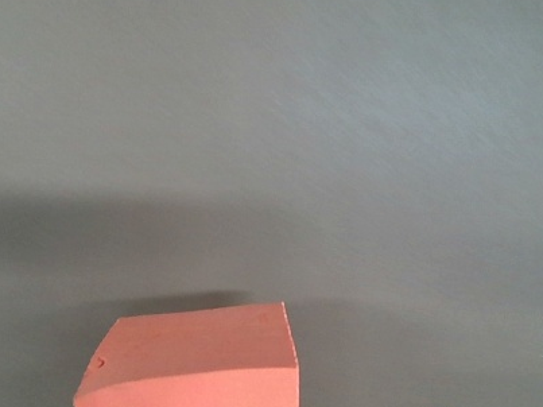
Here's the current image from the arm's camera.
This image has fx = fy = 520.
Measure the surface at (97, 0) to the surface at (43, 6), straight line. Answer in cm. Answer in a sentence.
It comes to 2.2 cm.
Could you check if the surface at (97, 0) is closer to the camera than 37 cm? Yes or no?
Yes
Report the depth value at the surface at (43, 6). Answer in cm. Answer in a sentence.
I'd estimate 21.3 cm.
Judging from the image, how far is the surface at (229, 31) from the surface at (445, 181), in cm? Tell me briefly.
Just about 11.1 cm.
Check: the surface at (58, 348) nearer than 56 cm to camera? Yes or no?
Yes
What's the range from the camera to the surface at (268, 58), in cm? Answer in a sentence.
It's about 22.2 cm away.
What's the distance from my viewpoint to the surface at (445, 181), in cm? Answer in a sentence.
The camera is 23.2 cm from the surface at (445, 181).
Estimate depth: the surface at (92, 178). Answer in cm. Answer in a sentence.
I'd say 22.1 cm.
